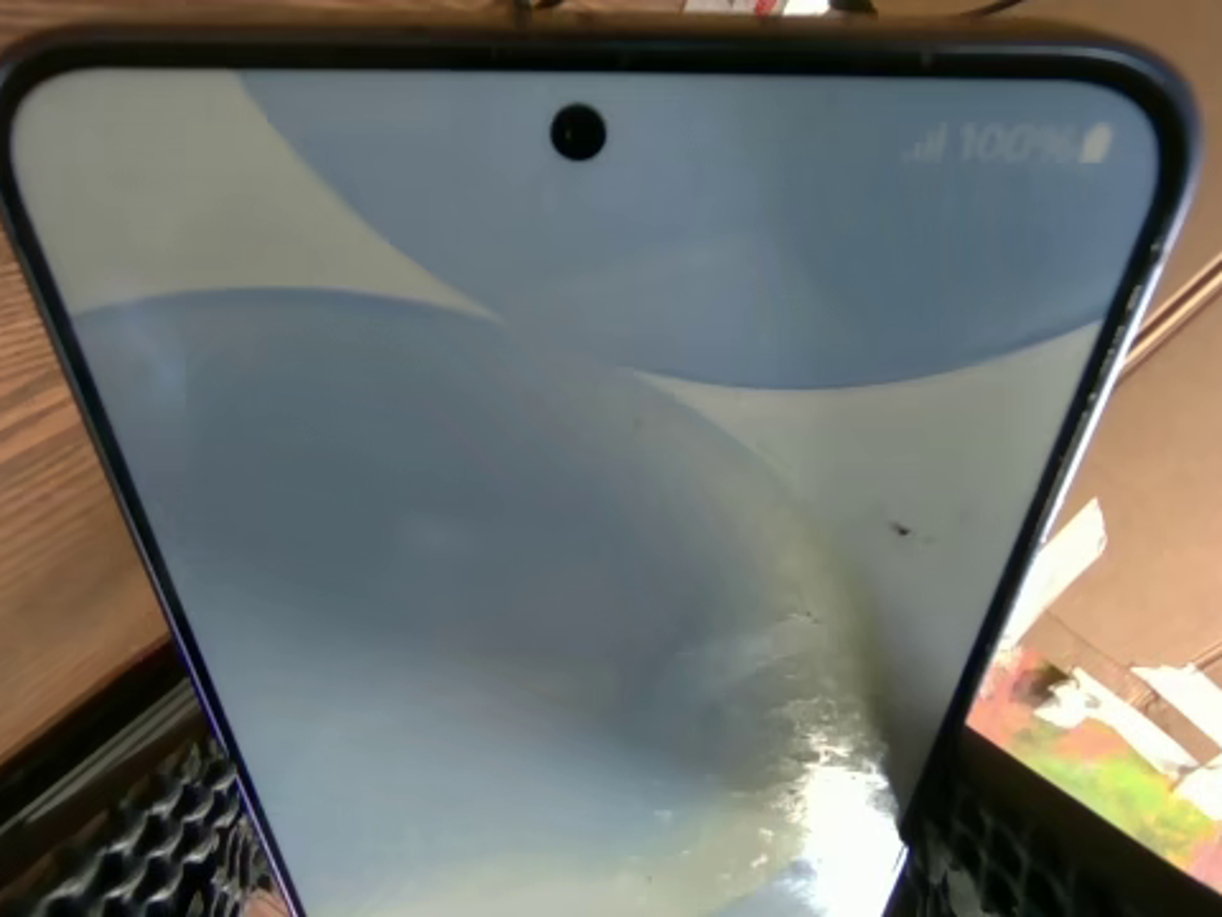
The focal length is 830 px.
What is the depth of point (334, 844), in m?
0.095
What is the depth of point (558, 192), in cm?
5.4
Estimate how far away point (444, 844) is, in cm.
9.5
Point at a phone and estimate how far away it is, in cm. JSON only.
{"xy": [589, 329], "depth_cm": 6.0}
